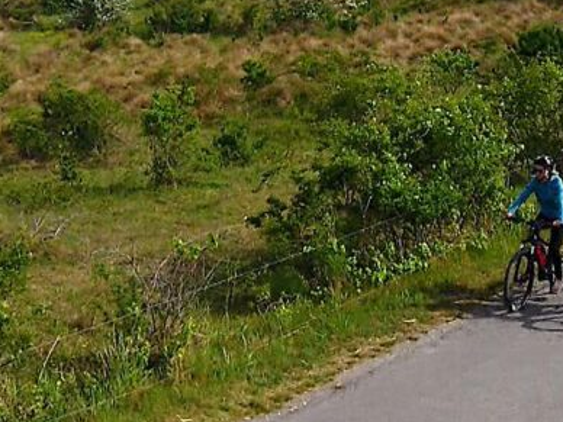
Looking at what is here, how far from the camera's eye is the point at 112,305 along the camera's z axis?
15226 millimetres

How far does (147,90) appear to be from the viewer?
32.2 metres

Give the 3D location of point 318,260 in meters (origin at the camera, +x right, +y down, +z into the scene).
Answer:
(0.44, 0.58, 13.93)

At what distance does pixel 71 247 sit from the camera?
19.1m

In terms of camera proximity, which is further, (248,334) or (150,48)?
(150,48)

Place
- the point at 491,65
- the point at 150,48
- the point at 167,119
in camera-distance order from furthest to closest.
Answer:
the point at 150,48 → the point at 491,65 → the point at 167,119

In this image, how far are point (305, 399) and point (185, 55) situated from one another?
27.0 metres

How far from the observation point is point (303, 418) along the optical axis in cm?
1046

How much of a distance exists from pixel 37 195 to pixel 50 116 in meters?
3.90

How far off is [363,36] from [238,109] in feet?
35.1

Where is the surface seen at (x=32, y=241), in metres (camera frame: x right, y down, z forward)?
(-3.65, 0.43, 18.12)

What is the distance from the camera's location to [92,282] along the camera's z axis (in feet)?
55.5

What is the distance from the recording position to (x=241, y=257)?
1737 cm

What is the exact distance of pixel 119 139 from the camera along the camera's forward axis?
2628 centimetres

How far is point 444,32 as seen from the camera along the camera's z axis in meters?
38.9

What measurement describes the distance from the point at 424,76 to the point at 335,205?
36.1 ft

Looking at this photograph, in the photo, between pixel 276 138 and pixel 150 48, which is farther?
pixel 150 48

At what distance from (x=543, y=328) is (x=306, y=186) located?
13.0 feet

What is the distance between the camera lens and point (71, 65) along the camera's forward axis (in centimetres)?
3588

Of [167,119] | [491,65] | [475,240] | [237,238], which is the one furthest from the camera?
[491,65]

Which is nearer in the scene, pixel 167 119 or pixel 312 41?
pixel 167 119

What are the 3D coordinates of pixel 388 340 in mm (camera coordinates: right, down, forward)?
(1103, 1337, 12095)

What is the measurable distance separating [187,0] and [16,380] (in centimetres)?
3475
